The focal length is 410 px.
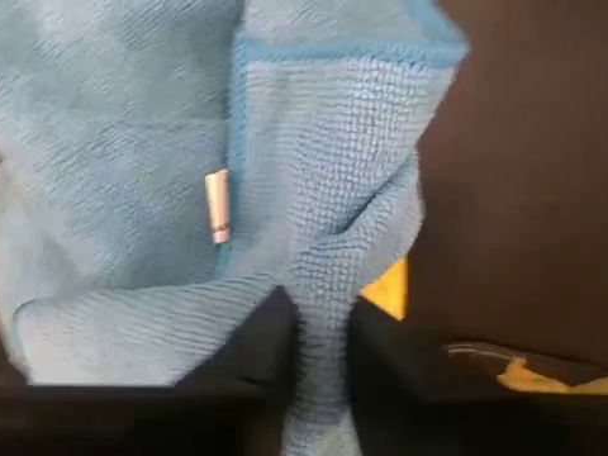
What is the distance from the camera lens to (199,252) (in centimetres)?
12.5

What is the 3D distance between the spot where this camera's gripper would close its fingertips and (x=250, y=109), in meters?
0.058

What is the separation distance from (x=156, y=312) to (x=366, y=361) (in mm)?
64

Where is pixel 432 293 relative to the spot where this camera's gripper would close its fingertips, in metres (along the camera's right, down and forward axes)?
(0.051, 0.009, 0.071)

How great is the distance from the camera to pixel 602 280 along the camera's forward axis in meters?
0.175

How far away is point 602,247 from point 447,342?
7.2cm

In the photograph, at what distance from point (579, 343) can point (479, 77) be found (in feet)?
0.393

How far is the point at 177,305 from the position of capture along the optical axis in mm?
112

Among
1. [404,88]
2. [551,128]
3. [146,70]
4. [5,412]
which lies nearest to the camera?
[5,412]

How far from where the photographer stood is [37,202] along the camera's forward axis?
0.383 feet

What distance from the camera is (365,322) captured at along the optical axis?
0.084 metres

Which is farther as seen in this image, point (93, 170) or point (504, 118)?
point (504, 118)

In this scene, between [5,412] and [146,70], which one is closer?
[5,412]

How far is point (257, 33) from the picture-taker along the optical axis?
0.394ft

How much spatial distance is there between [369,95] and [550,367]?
0.151 m

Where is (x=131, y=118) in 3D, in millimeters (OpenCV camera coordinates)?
(-52, -33, 119)

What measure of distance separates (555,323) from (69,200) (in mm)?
193

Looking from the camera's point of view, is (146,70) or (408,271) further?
(408,271)

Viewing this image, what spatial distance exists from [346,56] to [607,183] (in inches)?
5.05

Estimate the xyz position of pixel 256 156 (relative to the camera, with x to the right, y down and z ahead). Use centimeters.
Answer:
(-1.4, -2.0, 11.7)

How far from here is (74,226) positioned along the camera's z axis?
118 mm

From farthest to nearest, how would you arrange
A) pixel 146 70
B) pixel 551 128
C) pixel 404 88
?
pixel 551 128
pixel 146 70
pixel 404 88

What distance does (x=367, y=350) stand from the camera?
0.256 feet

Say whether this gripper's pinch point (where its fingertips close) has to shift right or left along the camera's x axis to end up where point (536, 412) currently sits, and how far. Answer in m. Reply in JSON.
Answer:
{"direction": "right", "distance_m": 0.016}

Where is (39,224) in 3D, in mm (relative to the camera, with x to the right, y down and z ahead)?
(-81, -1, 120)

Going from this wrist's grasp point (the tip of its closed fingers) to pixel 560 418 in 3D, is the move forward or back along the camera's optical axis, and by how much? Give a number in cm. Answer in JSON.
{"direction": "back", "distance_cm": 7.3}

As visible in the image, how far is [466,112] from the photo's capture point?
0.165 m
